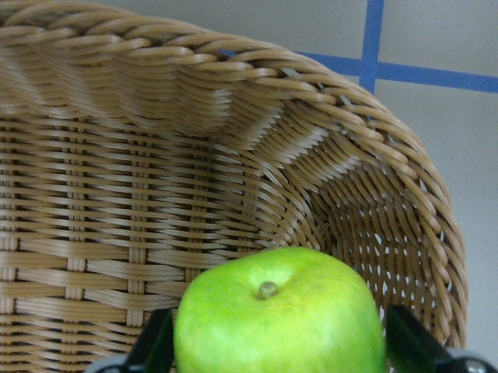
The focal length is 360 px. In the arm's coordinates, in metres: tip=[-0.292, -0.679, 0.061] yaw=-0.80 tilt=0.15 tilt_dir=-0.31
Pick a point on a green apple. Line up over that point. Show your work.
Green apple: pixel (285, 310)
Going straight down, the gripper lands at: (277, 316)
Offset right in the picture ≈ -0.003 m
Offset up in the picture ≈ 0.016 m
Picture right, in the arm's axes = (cos(yaw), sin(yaw)) = (cos(-0.80), sin(-0.80)) = (0.697, -0.717)
Picture up, in the arm's axes = (-sin(yaw), cos(yaw)) = (0.717, 0.697)
Move = offset right × picture right + offset up × picture up = -0.003 × (0.697, -0.717) + 0.016 × (0.717, 0.697) = (0.009, 0.013) m
New position = tip + move = (-0.292, -0.679) + (0.009, 0.013) = (-0.283, -0.666) m
Distance to move = √(0.009² + 0.013²) = 0.016 m
Lined up to begin with (within 0.02 m)? 0.016 < 0.02, so yes
